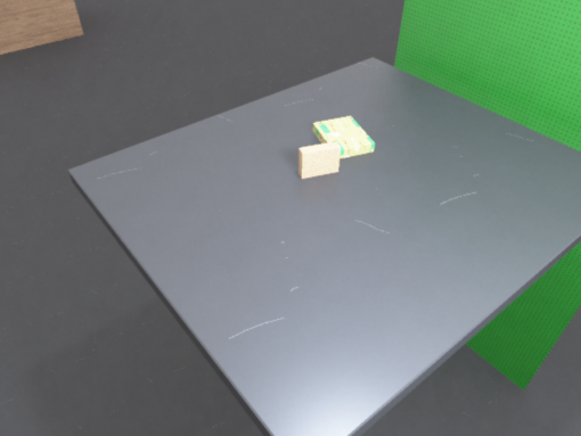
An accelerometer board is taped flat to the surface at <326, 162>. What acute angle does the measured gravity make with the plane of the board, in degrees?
0°
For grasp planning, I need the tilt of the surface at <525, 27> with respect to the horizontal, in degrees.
90°
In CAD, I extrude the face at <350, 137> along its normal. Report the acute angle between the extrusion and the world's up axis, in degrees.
0°
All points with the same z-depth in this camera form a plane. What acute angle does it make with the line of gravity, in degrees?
42°
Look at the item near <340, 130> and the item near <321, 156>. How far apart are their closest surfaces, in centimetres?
1.9 centimetres
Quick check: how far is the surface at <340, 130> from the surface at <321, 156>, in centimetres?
12.0 centimetres
